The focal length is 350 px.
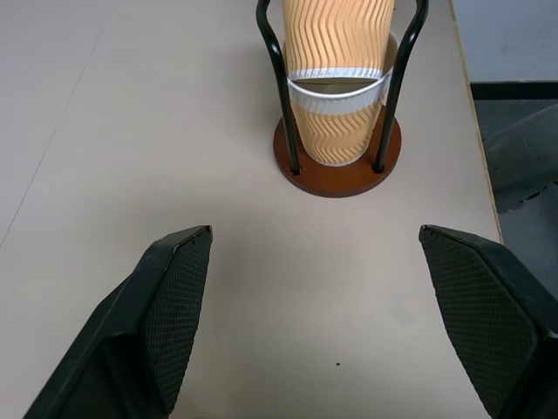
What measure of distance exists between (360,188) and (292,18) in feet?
0.439

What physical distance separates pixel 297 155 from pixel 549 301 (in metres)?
0.234

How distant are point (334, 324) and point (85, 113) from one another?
31.9 centimetres

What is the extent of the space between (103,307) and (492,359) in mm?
78

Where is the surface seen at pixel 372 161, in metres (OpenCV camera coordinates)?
(0.075, -0.040, 0.274)

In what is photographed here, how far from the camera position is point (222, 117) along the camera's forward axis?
32.1 centimetres

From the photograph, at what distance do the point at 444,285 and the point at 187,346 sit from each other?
6.7 centimetres

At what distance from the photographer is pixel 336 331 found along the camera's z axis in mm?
232

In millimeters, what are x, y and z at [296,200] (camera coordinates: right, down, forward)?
(14, -9, 279)

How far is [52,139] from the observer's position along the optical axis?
0.341 m

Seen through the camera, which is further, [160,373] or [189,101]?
[189,101]

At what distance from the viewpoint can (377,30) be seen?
18.1 centimetres

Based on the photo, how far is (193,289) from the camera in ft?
0.284

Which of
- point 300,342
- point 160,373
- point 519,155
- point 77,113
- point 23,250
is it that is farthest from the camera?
point 519,155

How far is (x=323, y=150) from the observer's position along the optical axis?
0.258m

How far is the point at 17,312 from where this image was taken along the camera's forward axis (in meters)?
0.271

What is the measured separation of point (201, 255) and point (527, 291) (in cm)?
7.5

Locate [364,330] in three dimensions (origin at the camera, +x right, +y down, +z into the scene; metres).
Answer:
(0.058, 0.080, 0.230)

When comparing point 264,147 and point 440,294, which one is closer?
point 440,294

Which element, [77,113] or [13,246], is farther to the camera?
[77,113]

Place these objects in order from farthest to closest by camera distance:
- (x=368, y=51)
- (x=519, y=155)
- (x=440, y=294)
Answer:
1. (x=519, y=155)
2. (x=368, y=51)
3. (x=440, y=294)

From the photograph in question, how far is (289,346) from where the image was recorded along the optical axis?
22.8cm

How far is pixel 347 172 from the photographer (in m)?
0.273
